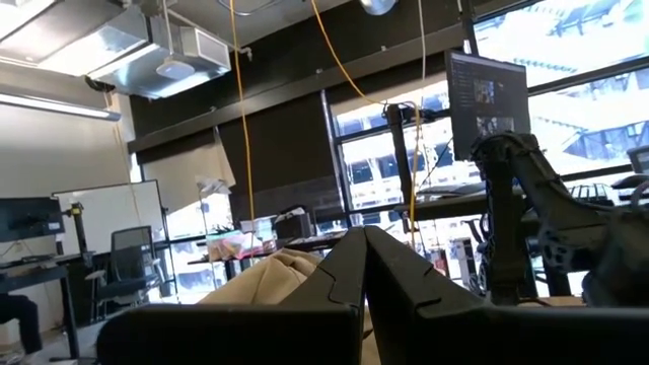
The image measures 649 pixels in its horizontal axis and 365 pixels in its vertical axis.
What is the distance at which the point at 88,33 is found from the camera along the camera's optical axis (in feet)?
8.972

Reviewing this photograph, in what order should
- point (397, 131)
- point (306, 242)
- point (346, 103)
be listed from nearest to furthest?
point (397, 131) → point (306, 242) → point (346, 103)

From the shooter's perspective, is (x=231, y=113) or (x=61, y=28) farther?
(x=231, y=113)

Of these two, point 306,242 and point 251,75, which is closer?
point 306,242

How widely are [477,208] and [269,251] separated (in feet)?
5.457

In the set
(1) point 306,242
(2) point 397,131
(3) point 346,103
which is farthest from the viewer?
(3) point 346,103

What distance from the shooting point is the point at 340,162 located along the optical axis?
339.0cm

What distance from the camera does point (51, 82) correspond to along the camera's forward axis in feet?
11.627

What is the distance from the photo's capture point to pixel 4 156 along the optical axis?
3.251 metres

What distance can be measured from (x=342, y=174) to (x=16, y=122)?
11.193 feet

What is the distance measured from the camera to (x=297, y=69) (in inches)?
135.50

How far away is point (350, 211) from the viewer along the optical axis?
3366 mm

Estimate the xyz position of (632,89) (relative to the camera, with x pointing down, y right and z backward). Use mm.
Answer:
(-807, 2540, -2710)

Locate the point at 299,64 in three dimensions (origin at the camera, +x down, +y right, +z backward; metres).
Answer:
(-1.279, -0.293, -3.432)

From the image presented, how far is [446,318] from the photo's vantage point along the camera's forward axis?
0.047m

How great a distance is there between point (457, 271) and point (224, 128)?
9.846ft

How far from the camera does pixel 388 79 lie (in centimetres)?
315.1

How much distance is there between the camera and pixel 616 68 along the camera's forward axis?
2.727 metres

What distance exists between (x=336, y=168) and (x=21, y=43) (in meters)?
2.968

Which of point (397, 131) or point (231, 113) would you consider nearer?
point (397, 131)

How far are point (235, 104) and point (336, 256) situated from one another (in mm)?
3882

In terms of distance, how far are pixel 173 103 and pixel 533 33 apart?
12.833ft

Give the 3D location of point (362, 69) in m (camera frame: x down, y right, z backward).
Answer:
(-1.143, 0.341, -3.201)
